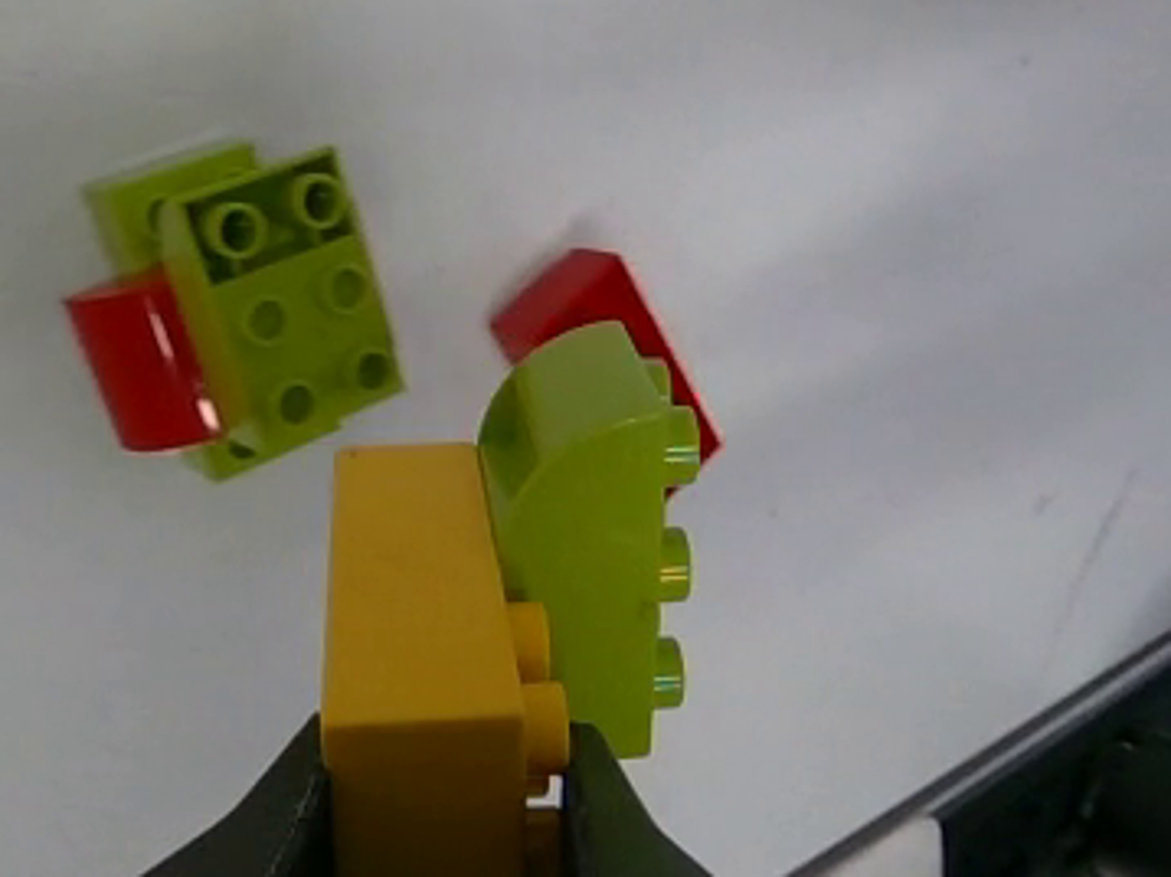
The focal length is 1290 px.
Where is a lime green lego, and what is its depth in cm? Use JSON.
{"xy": [587, 443], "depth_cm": 14.0}
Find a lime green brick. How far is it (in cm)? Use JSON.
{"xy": [129, 201], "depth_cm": 24.8}
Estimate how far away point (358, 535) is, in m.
0.15
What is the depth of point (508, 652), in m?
0.13
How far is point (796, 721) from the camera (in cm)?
42.6
